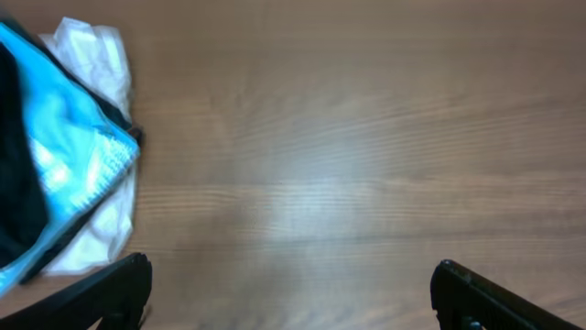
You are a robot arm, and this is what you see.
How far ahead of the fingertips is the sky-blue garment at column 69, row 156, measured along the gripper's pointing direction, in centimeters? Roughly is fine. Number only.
19
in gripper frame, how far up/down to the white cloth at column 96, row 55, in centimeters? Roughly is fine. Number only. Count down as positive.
-4
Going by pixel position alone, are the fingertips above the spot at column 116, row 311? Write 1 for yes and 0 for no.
1
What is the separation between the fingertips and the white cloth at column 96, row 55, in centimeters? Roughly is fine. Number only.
37
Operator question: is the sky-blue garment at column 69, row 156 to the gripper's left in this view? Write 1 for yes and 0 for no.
1
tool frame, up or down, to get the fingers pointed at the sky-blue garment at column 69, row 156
down
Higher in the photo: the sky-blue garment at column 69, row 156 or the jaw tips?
the sky-blue garment at column 69, row 156
